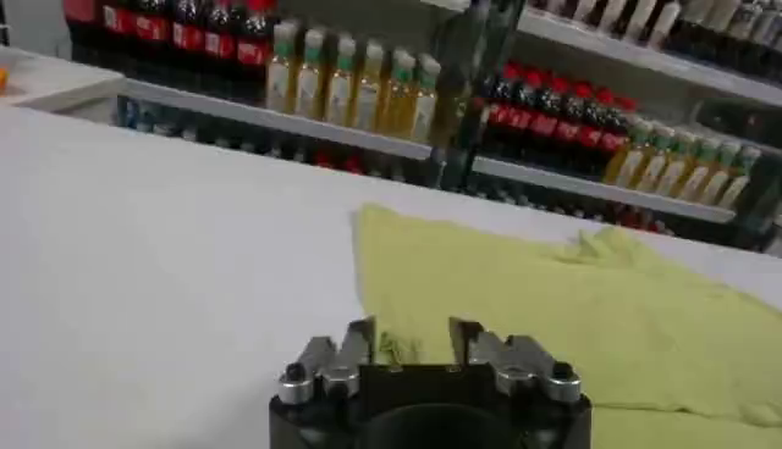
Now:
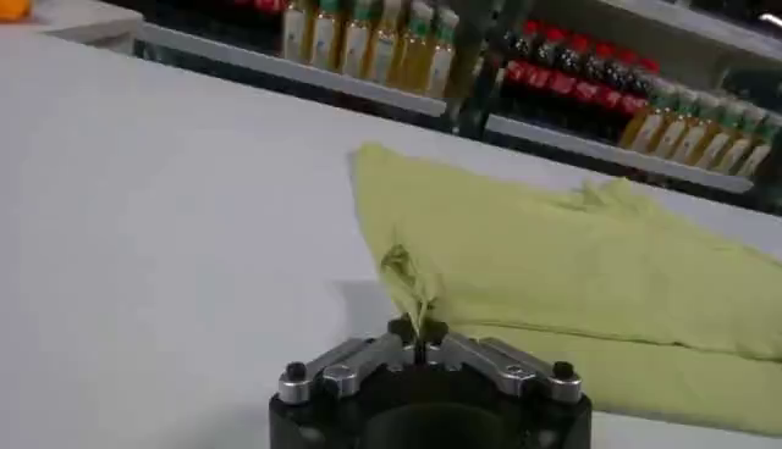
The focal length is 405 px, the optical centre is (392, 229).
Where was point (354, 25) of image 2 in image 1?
[338, 74]
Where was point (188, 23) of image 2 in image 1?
[172, 78]
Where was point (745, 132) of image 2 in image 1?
[723, 165]
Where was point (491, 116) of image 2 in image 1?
[477, 158]
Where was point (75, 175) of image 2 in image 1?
[38, 272]
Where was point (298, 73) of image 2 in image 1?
[283, 123]
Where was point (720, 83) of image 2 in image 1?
[694, 118]
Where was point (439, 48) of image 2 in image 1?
[422, 94]
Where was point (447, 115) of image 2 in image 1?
[433, 158]
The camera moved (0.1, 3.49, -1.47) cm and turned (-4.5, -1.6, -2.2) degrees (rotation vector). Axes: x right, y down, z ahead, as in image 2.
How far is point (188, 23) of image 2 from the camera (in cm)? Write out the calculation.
Same point in image 1: (172, 78)
Lens distortion: small
Corrected for the turn = (172, 78) rotated by (4.5, 1.6, 2.2) degrees = (186, 35)
Disparity in y = 35 - 23 = 12 px
Pixels from centre = 35 - 229 = -194 px
Depth = (focal length * move down - pixels from centre * move ahead) / disparity = (405 * 3.49 - (-194) * (-1.47)) / 12 = (1413.45 - 285.18) / 12 = 1128.27 / 12 = 94.0 cm
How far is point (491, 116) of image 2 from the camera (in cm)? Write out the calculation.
Same point in image 1: (477, 158)
Lens distortion: small
Corrected for the turn = (477, 158) rotated by (4.5, 1.6, 2.2) degrees = (494, 128)
Disparity in y = 128 - 116 = 12 px
Pixels from centre = 128 - 229 = -101 px
Depth = (focal length * move down - pixels from centre * move ahead) / disparity = (405 * 3.49 - (-101) * (-1.47)) / 12 = (1413.45 - 148.47) / 12 = 1264.98 / 12 = 105.4 cm
